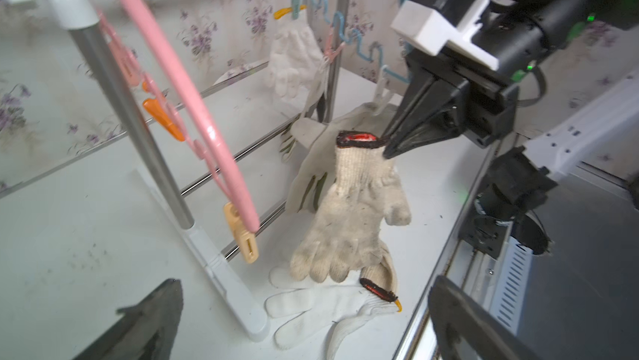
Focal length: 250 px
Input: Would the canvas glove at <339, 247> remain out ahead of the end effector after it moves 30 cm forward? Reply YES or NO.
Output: NO
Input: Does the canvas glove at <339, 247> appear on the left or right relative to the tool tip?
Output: right
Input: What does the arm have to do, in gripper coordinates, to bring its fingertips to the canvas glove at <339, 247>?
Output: right: 4.1 cm, down: 15.8 cm, forward: 16.4 cm
